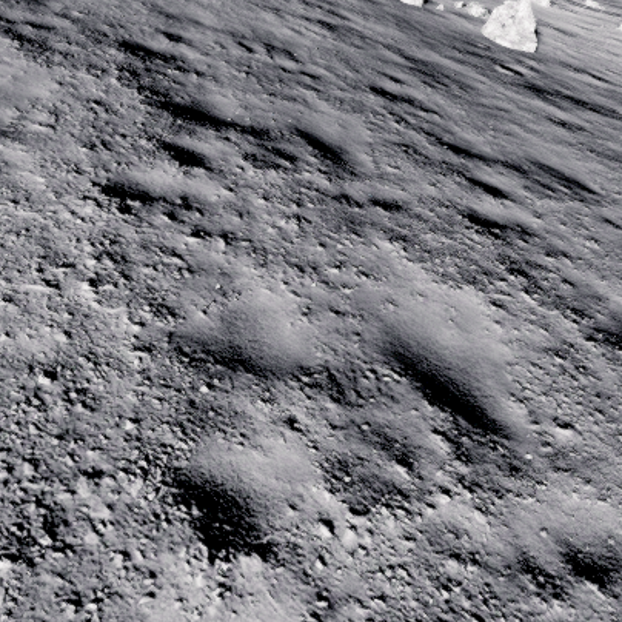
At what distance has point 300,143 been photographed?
651 centimetres

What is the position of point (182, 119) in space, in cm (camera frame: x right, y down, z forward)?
(-158, -238, 625)

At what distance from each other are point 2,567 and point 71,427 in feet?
2.55

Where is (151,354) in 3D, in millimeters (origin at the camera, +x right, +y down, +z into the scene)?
(-1088, 303, 3464)

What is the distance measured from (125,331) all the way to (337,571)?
2.13m

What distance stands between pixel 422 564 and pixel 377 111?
7140 millimetres

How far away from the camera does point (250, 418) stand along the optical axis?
10.7 ft

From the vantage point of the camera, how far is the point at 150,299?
3.85 meters

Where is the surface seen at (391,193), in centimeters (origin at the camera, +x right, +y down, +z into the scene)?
(102, -146, 607)

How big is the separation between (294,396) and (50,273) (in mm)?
2078

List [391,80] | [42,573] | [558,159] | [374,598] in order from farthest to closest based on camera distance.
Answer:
[391,80]
[558,159]
[374,598]
[42,573]

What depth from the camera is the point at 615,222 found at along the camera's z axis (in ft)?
23.0

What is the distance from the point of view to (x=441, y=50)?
40.9 feet

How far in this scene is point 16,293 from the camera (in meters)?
3.62

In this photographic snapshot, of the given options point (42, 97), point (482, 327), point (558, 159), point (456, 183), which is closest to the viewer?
point (482, 327)

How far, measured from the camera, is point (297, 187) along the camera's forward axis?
5.65 metres

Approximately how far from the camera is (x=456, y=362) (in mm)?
4073

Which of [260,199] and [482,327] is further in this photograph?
[260,199]

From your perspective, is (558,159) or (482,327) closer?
(482,327)

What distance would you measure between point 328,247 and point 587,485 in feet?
9.85

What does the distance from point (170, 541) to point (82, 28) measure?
26.3ft

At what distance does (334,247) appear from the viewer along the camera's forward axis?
4924 mm

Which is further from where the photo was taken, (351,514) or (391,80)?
(391,80)
